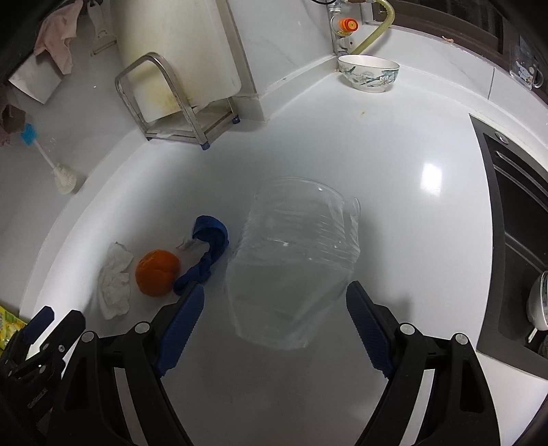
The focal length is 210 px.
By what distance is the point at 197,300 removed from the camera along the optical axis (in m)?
0.10

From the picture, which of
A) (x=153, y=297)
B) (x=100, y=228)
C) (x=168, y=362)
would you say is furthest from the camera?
(x=100, y=228)

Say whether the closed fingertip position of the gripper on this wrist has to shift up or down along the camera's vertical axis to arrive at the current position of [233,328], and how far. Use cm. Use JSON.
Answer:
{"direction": "down", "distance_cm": 3.3}

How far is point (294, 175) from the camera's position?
8.27 inches

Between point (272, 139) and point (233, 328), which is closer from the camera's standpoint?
point (233, 328)

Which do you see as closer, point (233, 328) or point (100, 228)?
point (233, 328)

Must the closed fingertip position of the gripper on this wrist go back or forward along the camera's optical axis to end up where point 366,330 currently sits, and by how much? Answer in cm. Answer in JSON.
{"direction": "back", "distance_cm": 4.8}

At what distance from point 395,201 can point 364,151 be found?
0.251 ft

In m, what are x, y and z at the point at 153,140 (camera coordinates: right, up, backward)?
(-0.256, 0.197, -0.357)

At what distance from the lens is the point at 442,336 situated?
0.10m

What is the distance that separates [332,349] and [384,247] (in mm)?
87

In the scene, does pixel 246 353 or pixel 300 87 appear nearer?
pixel 246 353

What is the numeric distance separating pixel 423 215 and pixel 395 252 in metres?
0.05

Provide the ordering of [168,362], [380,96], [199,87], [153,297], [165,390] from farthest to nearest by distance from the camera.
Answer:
1. [380,96]
2. [199,87]
3. [153,297]
4. [165,390]
5. [168,362]

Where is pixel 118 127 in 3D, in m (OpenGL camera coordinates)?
(-0.319, 0.216, -0.300)

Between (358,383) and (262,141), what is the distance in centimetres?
27.2

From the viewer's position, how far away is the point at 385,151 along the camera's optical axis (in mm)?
206

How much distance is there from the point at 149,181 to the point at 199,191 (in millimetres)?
113

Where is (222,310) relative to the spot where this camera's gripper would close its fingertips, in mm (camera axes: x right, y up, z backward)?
(-42, -22, -22)

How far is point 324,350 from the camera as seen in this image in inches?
4.85

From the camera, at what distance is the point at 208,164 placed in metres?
0.25

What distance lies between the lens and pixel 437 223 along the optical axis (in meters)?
0.15

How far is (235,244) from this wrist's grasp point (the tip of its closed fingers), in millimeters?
67

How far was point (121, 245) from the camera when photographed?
0.21m

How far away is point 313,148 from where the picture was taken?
0.749ft

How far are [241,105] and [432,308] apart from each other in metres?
0.34

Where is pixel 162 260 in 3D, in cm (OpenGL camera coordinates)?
(-9.5, -2.3, -16.0)
